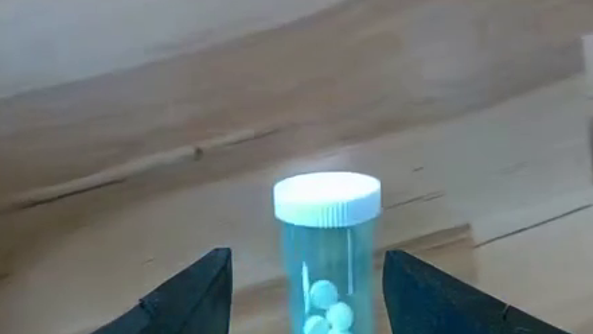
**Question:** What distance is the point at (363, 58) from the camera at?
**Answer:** 12.1 cm

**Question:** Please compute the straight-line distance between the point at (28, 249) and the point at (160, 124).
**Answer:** 5.2 cm

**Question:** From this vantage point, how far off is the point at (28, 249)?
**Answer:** 11.8 cm

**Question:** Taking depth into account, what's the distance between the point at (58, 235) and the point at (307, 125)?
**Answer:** 7.6 cm

